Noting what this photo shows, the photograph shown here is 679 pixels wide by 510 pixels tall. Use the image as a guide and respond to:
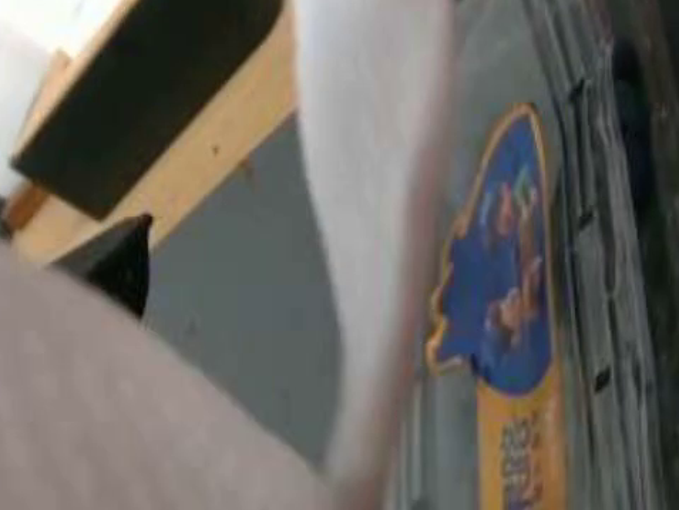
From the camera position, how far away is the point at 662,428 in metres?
0.203

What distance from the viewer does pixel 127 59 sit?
0.519 m

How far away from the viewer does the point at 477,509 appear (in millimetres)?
243

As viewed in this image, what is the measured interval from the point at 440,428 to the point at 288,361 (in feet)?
0.394

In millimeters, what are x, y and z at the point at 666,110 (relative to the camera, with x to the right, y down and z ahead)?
(120, -40, 244)

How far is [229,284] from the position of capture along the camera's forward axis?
0.448 metres

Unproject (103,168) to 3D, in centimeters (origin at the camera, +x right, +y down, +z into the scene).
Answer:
(-19.3, -5.4, 57.6)

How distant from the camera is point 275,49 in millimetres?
502

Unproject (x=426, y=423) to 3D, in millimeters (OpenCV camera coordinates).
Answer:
(35, 49, 272)

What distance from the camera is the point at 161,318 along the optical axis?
1.654 feet

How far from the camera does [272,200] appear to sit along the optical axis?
45.0 centimetres

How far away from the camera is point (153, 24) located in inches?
19.76

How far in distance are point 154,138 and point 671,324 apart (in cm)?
43.7

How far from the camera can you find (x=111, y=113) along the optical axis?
54.4cm
